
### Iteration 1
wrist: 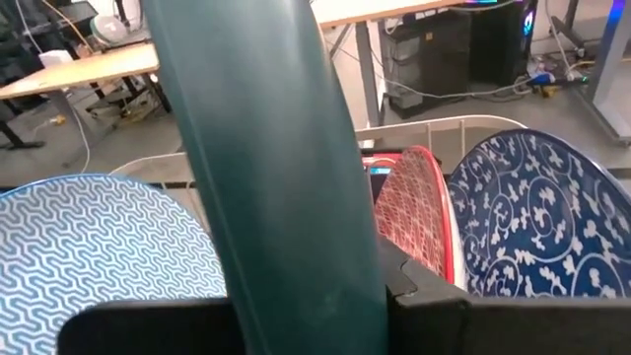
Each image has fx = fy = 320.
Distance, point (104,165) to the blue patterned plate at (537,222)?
10.0 ft
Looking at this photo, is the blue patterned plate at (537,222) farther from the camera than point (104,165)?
no

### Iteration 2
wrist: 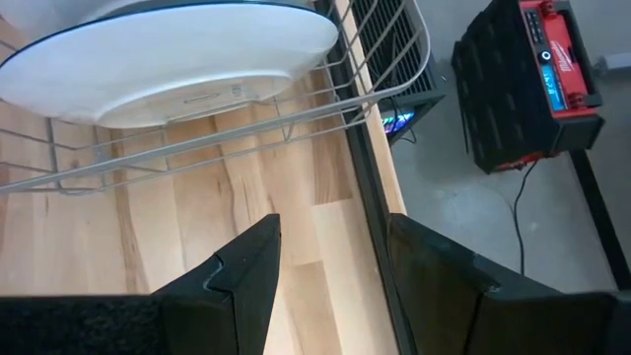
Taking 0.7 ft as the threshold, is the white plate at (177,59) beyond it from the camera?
no
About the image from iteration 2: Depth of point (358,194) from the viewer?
1.1 ft
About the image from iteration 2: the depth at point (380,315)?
1.0 ft
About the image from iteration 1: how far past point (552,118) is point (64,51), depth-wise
3.9 ft
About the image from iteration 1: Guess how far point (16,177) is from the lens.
8.9 ft
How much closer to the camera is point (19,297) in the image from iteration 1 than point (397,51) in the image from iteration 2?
1.8 ft
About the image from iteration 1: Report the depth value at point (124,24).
9.0 ft
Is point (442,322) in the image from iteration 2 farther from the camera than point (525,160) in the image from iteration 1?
no
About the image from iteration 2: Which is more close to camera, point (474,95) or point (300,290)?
point (300,290)
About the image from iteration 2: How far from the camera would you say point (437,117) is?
4.1 ft
